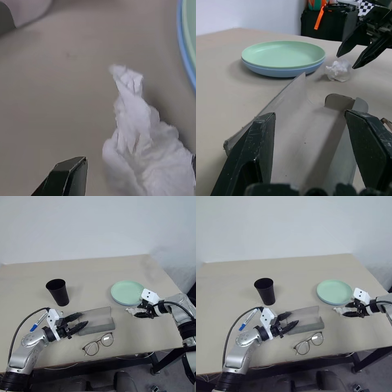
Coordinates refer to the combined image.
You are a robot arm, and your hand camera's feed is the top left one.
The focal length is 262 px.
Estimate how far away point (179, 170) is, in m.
0.114
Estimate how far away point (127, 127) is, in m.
0.115
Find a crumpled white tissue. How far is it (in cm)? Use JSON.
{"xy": [149, 171], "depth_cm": 11.0}
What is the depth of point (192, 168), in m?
0.118
